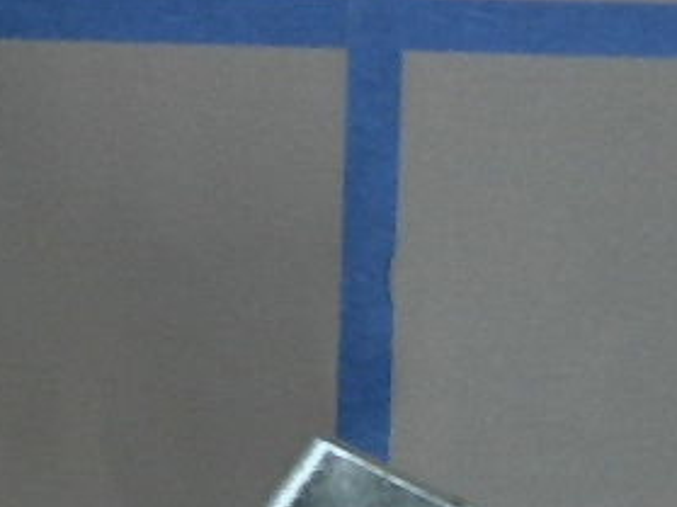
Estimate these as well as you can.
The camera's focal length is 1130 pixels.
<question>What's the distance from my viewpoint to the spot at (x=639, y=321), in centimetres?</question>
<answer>It's about 21.1 centimetres away.</answer>
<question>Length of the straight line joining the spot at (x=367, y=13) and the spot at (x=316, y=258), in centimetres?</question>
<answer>About 4.5 centimetres.</answer>
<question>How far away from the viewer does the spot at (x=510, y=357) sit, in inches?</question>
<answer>I'd estimate 8.2 inches.</answer>
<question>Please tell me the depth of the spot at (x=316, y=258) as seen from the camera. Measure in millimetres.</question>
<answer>Estimated at 204 millimetres.</answer>
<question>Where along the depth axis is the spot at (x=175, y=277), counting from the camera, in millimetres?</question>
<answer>I'd estimate 202 millimetres.</answer>
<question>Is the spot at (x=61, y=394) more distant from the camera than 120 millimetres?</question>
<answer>Yes.</answer>
